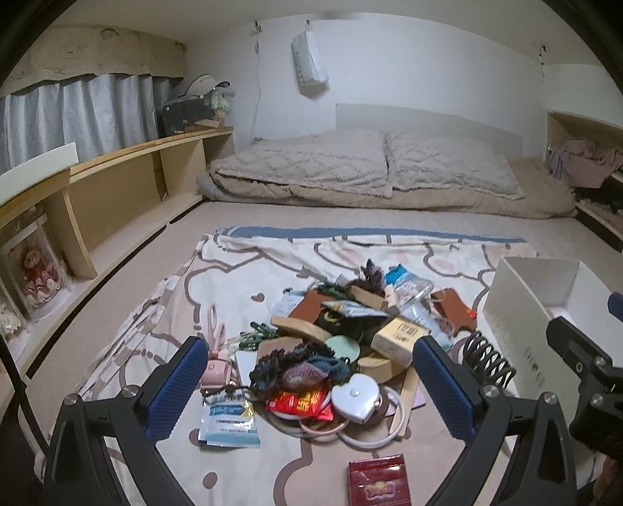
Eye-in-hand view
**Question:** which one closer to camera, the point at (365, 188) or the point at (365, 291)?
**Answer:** point at (365, 291)

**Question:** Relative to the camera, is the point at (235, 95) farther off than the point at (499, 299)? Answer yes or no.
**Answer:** yes

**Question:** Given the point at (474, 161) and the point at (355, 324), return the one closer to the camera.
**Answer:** point at (355, 324)

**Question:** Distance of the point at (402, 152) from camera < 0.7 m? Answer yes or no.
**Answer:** no

